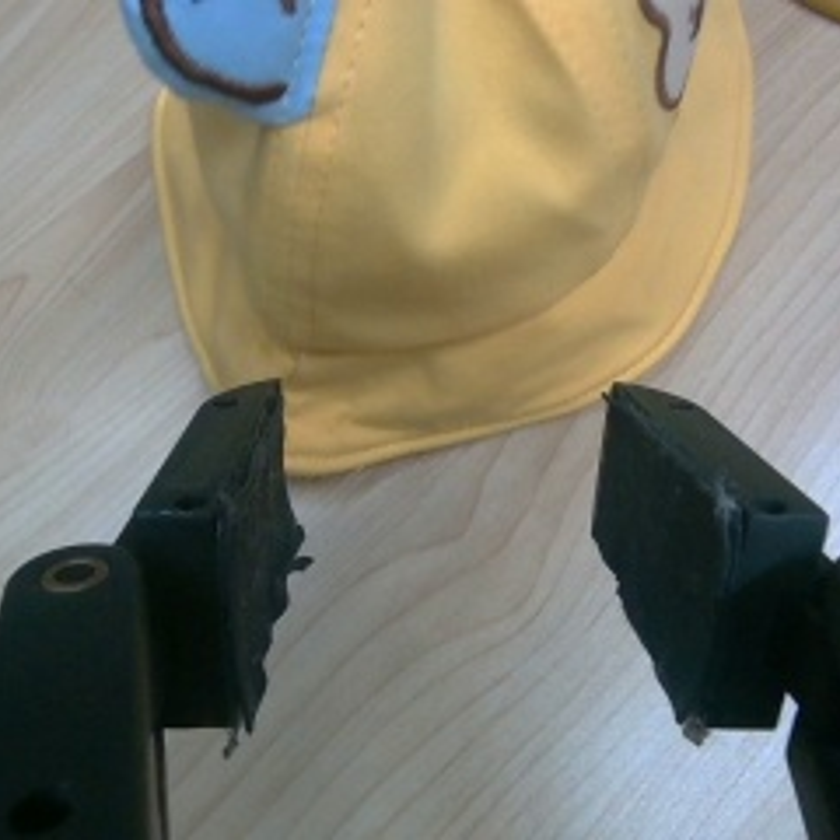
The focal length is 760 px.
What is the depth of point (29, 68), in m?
0.27
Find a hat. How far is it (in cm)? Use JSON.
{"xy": [449, 166], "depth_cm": 15.2}
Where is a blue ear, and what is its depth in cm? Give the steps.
Pixel: (232, 50)
Opposite edges: (148, 63), (320, 63)
Size in pixels = 320 − 148 = 172 px
Real size ≈ 2.9 cm
Distance = focal length × real size ÷ size in pixels = 760 × 2.9 ÷ 172 = 12.8 cm
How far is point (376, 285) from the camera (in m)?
0.16
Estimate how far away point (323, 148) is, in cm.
14.2
